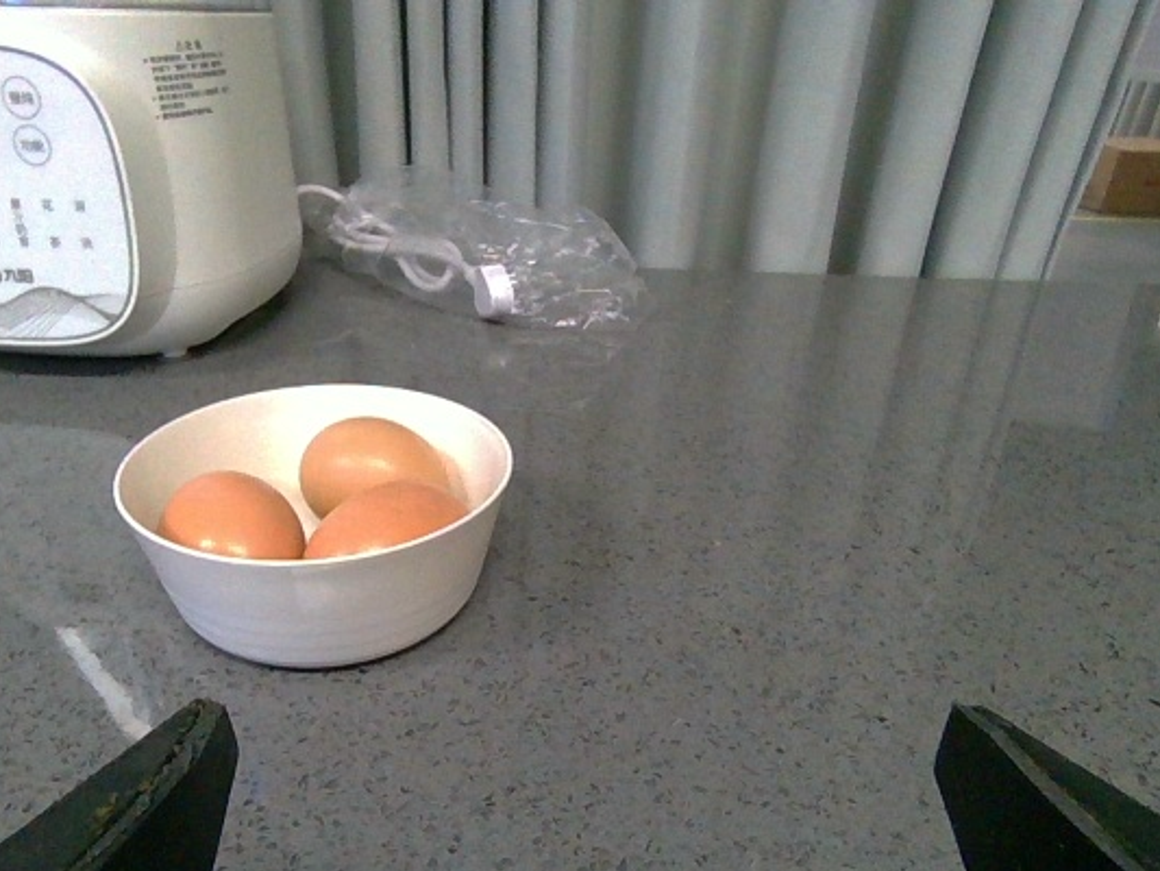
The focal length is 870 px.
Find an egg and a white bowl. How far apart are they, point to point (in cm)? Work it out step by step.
Egg: pixel (225, 512), depth ≈ 24.8 cm
White bowl: pixel (355, 608), depth ≈ 23.2 cm
Difference across the image ≈ 4.8 cm
Depth difference = 24.8 - 23.2 = 1.6 cm
Total distance = √(difference across the image² + depth difference²) = √(4.8² + 1.6²) = 5.1 cm
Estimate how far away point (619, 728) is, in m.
0.23
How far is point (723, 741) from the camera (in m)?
0.23
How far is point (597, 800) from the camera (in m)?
0.21
